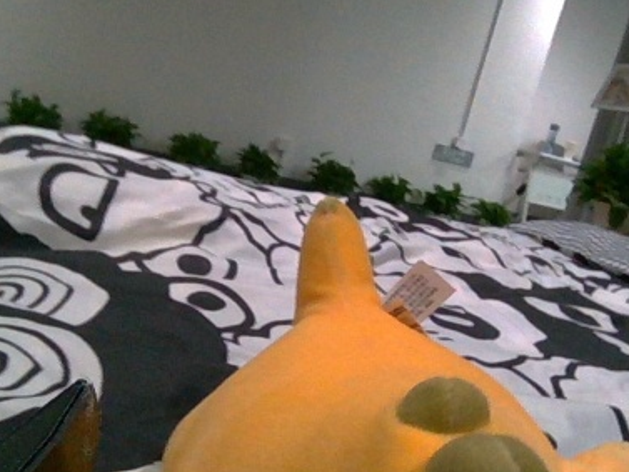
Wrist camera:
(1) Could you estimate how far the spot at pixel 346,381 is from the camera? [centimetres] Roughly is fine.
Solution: 18 cm
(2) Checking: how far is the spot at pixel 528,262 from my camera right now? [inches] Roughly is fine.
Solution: 47 in
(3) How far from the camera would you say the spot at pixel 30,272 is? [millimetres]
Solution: 516 mm
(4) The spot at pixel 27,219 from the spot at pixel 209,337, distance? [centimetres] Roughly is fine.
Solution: 24 cm
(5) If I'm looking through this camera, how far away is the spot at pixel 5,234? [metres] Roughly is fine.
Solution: 0.58 m
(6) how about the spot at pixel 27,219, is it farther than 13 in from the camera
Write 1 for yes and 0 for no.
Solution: 1
